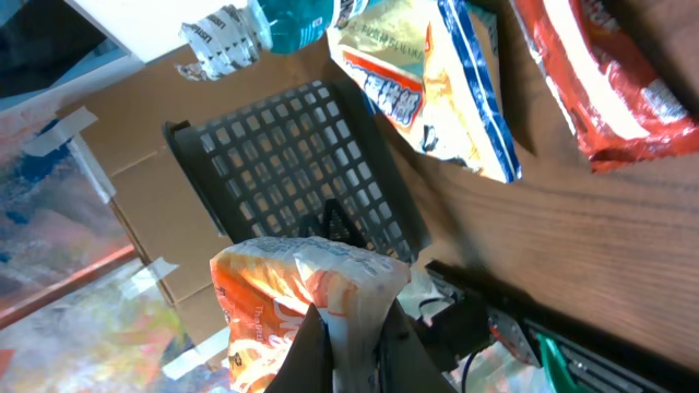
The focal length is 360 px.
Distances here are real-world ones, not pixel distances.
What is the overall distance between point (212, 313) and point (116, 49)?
0.689 metres

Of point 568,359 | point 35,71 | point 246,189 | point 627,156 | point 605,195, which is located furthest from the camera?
point 35,71

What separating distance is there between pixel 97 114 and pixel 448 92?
944mm

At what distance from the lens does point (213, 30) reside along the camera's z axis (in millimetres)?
187

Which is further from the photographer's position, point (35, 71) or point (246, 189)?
point (35, 71)

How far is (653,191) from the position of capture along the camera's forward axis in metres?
0.182

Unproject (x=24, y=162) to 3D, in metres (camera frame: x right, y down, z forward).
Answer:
(-0.762, -0.078, 0.831)

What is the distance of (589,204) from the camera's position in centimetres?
22.8

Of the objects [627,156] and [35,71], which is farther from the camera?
[35,71]

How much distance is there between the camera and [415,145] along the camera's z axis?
27.6 centimetres

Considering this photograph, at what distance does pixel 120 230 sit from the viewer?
0.867 metres

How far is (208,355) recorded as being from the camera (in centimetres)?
88.8

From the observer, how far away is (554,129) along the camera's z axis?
0.222 m

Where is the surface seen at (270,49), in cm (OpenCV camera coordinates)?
(-4.5, -8.6, 20.8)

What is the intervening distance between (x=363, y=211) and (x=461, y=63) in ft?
1.136

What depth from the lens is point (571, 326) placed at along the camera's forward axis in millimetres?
323

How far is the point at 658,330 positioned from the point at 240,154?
1.498ft

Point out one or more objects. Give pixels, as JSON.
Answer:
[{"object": "packet", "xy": [286, 295]}]
